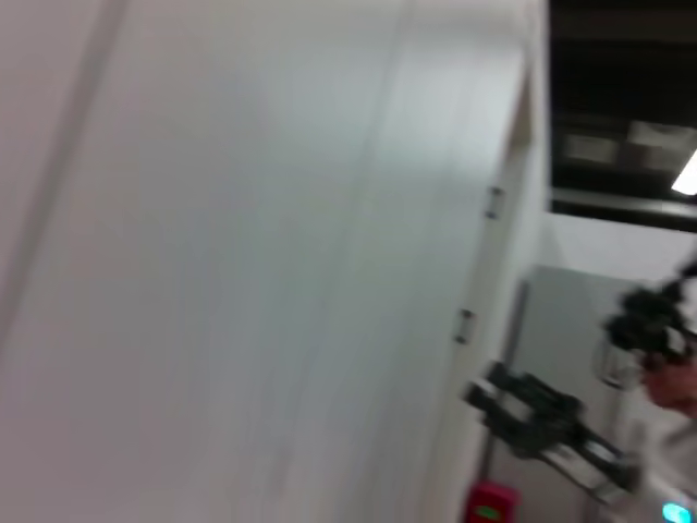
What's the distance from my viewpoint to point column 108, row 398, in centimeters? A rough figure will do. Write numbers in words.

Thirty-five centimetres.

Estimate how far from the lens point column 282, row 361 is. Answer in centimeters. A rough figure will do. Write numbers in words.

Fifty-four centimetres.

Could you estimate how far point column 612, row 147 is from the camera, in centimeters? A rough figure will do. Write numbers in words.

Three hundred thirteen centimetres.

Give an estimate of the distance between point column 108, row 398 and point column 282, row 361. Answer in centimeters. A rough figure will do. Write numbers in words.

Twenty-one centimetres.

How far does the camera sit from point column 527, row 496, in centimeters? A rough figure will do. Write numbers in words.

Two hundred seventy-five centimetres.

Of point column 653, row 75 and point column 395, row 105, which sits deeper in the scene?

Point column 653, row 75.

